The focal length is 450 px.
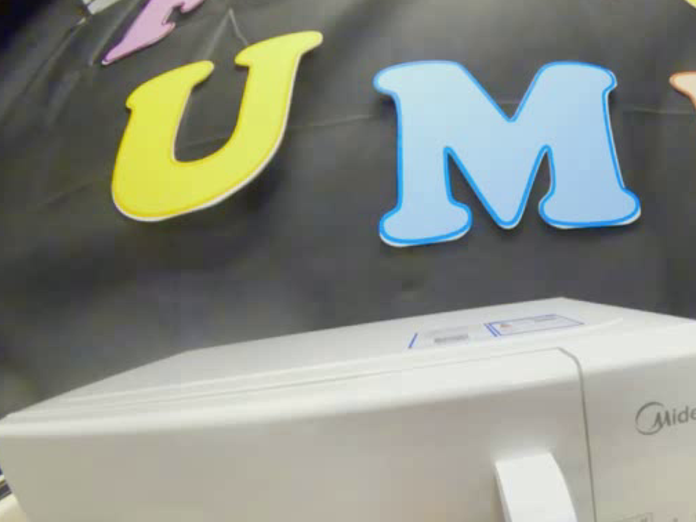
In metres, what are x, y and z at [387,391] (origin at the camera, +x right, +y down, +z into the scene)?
(0.012, 0.049, 0.142)

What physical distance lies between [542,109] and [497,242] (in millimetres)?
242

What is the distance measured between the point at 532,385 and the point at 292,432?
0.282ft

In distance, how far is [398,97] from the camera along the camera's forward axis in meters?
0.601

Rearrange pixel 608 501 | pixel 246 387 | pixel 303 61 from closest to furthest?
pixel 608 501 < pixel 246 387 < pixel 303 61

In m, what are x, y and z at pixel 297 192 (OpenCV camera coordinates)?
(-0.073, -0.102, 0.588)

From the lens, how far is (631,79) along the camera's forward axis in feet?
1.869

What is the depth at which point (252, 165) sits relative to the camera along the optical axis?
23.56 inches

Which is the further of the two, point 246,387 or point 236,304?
point 236,304

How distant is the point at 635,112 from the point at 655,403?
2.072ft

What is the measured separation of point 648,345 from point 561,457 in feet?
0.190

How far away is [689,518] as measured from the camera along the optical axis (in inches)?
4.36

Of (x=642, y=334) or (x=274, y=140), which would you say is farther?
(x=274, y=140)

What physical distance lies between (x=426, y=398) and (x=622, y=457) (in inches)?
3.08

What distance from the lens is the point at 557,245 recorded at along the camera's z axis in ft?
1.728

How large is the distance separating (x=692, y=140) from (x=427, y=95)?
423 millimetres

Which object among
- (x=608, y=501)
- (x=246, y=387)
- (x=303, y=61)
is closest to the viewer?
(x=608, y=501)

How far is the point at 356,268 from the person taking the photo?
55.9cm

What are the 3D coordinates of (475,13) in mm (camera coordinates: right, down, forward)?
(144, -478, 623)

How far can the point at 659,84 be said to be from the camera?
0.560 m

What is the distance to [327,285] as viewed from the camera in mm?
559

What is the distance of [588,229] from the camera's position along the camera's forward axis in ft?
1.719
